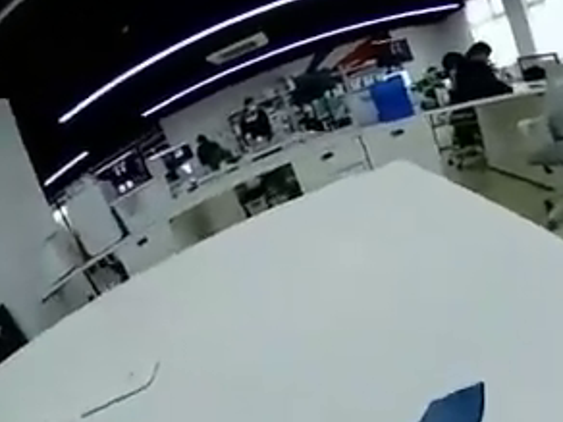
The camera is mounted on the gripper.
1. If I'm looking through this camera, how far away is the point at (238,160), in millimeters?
4936 millimeters.
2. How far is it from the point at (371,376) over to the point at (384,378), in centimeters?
1.2 centimeters.
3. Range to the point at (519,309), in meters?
0.265 meters.
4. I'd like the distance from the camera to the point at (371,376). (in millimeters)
268 millimeters.
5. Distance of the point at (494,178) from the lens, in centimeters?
300.6 centimeters.
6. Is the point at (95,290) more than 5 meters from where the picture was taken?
No.
